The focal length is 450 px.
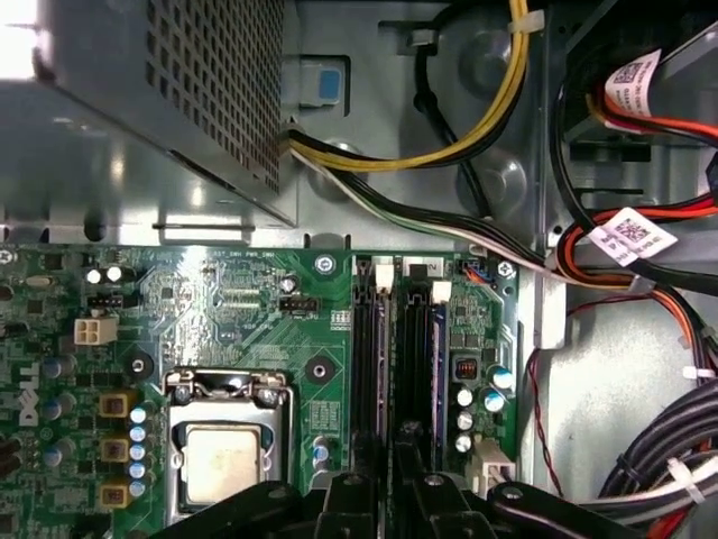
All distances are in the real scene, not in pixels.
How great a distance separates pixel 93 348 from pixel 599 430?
8.73 inches

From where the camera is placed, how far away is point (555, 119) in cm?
12.5

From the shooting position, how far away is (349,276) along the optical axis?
0.182 m

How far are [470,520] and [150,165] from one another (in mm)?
86

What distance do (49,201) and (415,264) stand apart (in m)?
0.118

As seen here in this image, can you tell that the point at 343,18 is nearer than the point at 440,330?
No

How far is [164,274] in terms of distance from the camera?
0.601ft

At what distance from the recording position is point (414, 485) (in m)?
0.105

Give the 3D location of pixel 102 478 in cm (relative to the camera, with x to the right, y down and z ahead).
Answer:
(-10.6, 8.5, 18.3)

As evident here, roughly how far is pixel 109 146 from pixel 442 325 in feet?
0.424

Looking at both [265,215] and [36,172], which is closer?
[36,172]

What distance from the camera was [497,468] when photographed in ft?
0.519

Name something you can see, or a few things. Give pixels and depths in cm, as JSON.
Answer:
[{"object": "motherboard", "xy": [224, 302], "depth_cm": 18.3}, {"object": "processor socket", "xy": [224, 449], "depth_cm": 17.7}]

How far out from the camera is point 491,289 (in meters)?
0.181

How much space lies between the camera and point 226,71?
0.304 ft

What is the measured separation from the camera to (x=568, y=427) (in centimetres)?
19.5

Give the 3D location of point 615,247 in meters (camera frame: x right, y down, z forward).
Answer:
(0.069, -0.007, 0.117)

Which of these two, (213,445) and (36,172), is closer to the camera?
(36,172)
